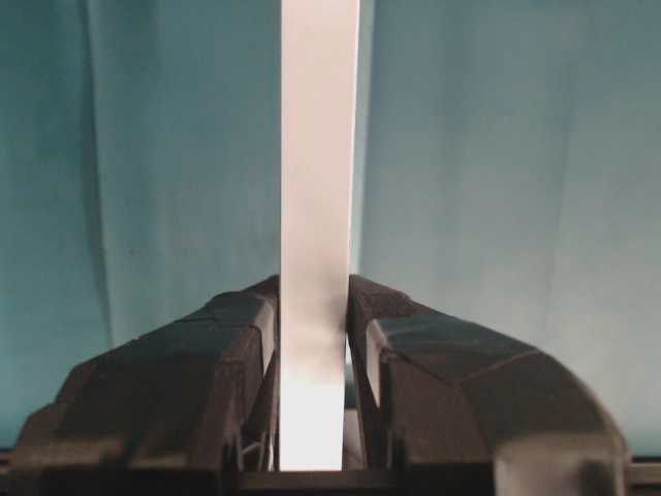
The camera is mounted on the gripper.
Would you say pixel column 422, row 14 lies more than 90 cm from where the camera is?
no
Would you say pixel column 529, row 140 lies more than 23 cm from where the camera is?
yes
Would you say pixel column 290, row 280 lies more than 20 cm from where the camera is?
no
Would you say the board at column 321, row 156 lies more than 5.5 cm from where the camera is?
yes
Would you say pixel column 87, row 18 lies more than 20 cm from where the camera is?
yes
